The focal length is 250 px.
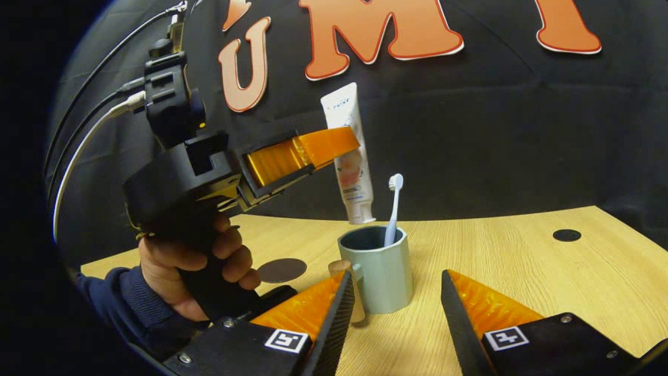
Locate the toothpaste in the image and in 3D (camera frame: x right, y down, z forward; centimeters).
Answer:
(352, 159), at (1.7, -3.1, 22.5)

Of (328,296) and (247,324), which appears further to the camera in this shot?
(328,296)

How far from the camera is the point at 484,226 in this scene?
0.369 m

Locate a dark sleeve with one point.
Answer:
(119,304)

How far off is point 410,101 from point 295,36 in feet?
1.158

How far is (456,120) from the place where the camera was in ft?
1.235

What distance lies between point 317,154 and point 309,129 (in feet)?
1.295

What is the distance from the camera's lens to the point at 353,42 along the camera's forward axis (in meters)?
0.413

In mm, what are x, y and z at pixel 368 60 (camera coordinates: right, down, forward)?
(55, -290, 412)

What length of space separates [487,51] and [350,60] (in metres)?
0.278

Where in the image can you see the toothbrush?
[393, 207]

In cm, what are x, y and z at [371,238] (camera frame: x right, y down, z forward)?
(4.2, 6.7, 27.2)

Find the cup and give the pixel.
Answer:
(379, 271)

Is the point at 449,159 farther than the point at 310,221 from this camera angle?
No

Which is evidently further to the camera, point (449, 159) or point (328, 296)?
point (449, 159)

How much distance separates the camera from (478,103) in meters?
0.343

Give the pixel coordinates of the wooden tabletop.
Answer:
(584, 271)

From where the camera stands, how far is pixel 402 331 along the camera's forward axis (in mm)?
177

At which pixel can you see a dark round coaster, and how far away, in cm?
(281, 269), 35.7 cm

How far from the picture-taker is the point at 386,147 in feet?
1.532

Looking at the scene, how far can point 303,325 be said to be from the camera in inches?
3.59

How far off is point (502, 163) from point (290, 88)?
20.11 inches

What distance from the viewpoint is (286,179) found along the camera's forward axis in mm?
153
